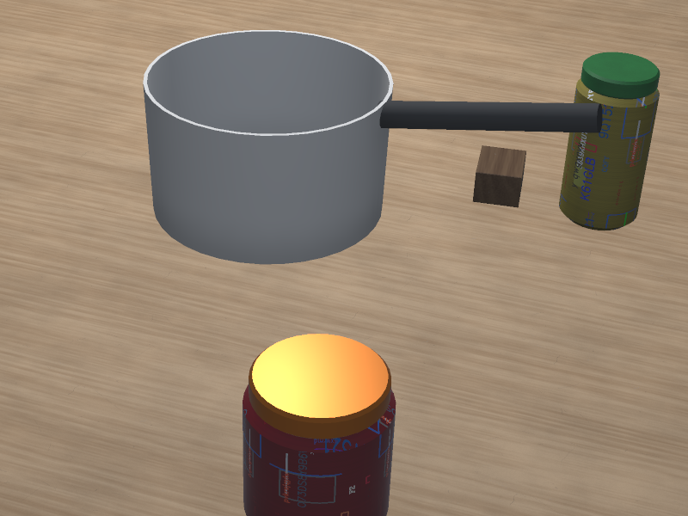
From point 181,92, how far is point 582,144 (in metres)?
0.342

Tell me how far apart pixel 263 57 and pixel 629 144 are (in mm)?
326

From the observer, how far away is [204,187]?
0.974m

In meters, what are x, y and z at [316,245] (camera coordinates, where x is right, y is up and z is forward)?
(-0.022, 0.010, 1.003)

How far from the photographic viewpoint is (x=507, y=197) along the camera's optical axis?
1.086 metres

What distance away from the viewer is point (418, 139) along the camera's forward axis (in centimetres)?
119.0

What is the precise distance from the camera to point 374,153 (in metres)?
1.002

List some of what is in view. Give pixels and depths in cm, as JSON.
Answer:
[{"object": "block", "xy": [499, 176], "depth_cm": 107.8}, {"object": "jar", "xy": [317, 429], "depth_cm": 68.9}]

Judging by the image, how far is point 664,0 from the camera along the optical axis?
151.7cm

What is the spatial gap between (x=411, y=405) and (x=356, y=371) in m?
0.148

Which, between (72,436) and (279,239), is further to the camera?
(279,239)

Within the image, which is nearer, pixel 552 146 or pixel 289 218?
pixel 289 218

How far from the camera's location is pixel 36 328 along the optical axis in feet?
3.017

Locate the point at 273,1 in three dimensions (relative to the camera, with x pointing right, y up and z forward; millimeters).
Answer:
(-82, 297, 1470)

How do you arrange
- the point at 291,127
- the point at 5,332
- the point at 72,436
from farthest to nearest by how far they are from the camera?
the point at 291,127 > the point at 5,332 > the point at 72,436

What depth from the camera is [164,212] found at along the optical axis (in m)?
1.026

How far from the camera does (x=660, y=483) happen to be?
2.639 ft

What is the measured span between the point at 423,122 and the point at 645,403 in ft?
0.893
